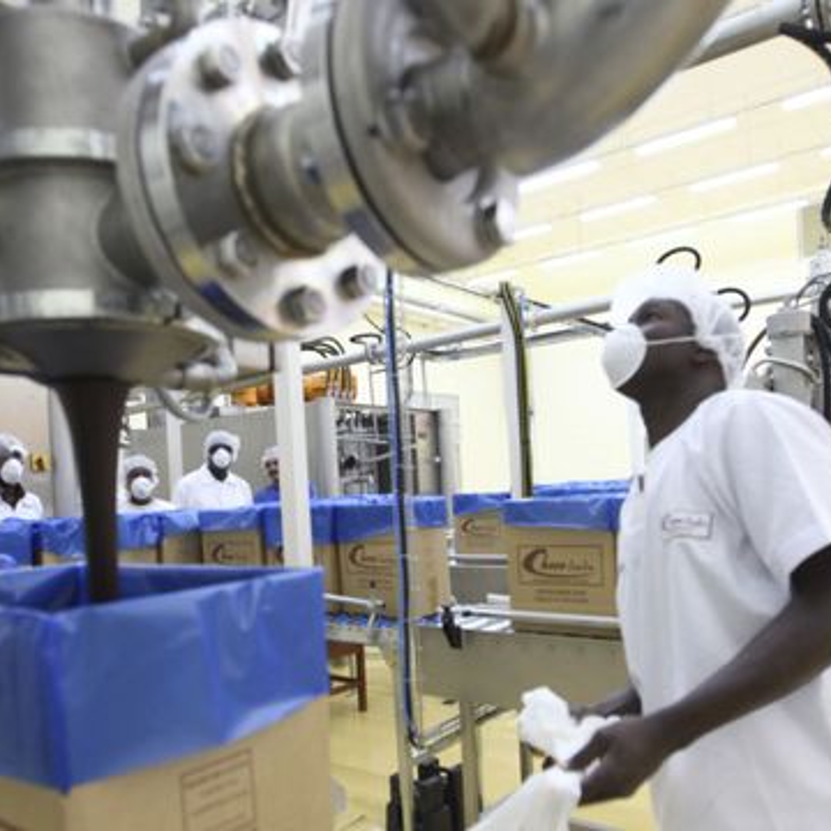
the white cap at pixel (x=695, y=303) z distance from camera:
1.63 metres.
